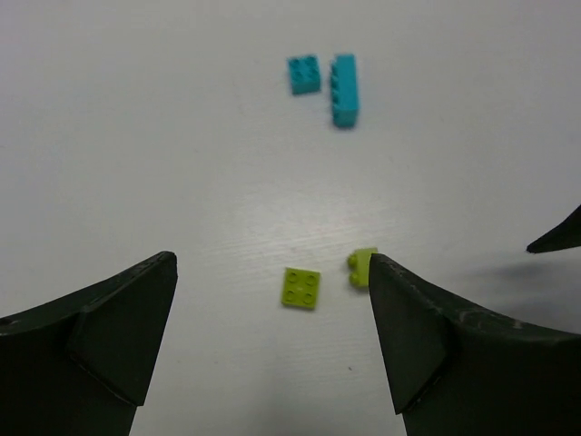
remaining gripper advance to the green lego at (301, 283) in metres? No need to be exact. Number only. 0.07
How far should the hand move laterally to line up with the green lego at (301, 283) in metres? No need to be exact. Number only. Count right as positive. 0.02
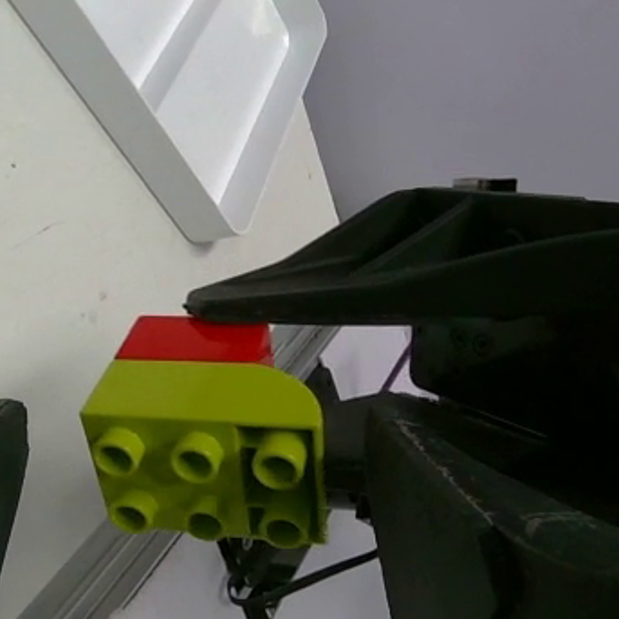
remaining gripper advance to the white tray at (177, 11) in metres? No need to be exact. Number only. 0.40
